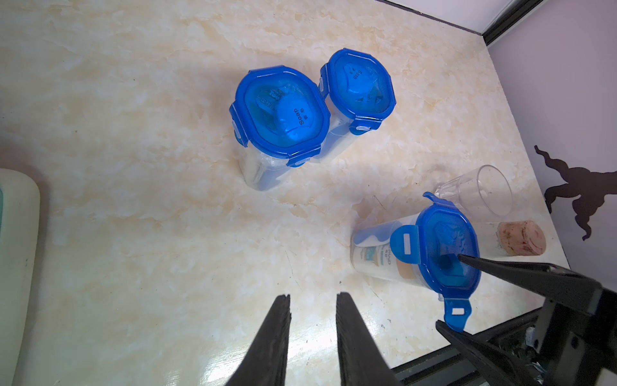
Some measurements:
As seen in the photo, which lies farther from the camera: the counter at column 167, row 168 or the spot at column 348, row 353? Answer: counter at column 167, row 168
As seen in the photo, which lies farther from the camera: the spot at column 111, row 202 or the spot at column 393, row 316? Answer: spot at column 393, row 316
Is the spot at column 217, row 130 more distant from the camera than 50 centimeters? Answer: no
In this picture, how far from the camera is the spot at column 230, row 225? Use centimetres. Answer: 28.5
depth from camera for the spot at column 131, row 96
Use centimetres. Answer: 28.1
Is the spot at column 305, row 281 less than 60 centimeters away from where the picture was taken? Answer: yes
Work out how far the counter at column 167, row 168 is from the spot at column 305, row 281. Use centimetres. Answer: 22.9
